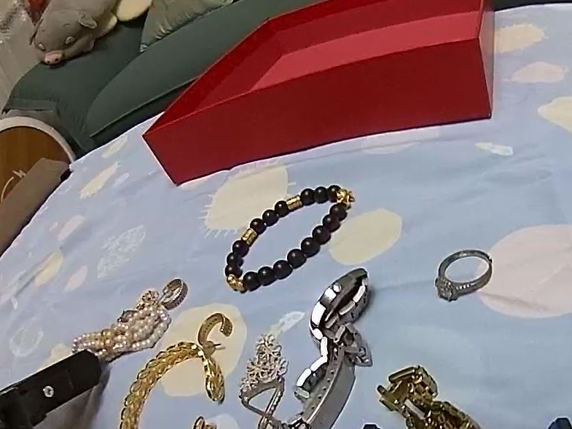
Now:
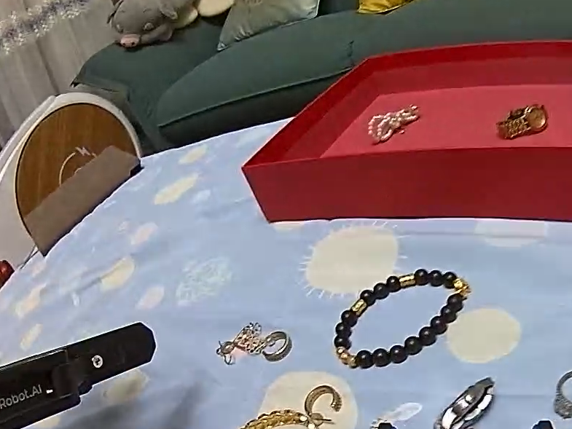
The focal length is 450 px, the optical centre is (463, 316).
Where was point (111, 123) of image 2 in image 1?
[45, 141]
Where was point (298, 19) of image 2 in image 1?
[215, 7]
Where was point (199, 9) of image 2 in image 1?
[118, 15]
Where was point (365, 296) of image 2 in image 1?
[254, 224]
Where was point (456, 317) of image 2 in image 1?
[339, 225]
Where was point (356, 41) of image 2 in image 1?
[271, 17]
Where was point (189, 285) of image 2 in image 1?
[107, 259]
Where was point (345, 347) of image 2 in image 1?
[234, 274]
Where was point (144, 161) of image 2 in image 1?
[73, 165]
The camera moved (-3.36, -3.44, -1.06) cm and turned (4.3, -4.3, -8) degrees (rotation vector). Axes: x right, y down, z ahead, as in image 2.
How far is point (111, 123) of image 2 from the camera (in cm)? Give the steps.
Same point in image 1: (45, 141)
Lens distortion: too large to triangulate
Depth by eye ~ 92.7 cm
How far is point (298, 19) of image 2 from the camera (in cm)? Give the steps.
Same point in image 1: (215, 7)
Lens distortion: too large to triangulate
Depth by eye ~ 108.9 cm
